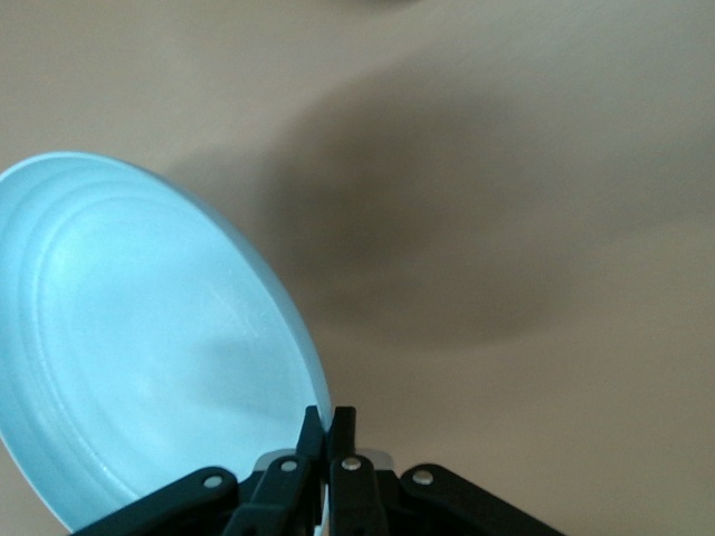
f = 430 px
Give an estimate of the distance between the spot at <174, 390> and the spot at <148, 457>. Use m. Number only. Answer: 0.045
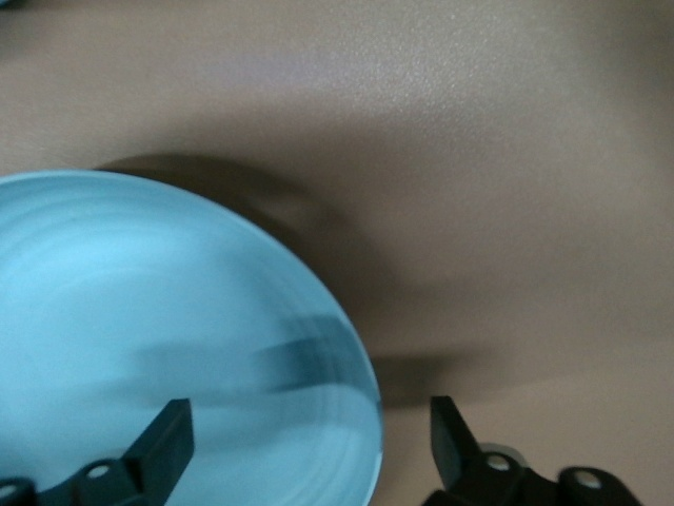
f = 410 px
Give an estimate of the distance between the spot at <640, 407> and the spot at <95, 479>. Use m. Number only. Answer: 0.199
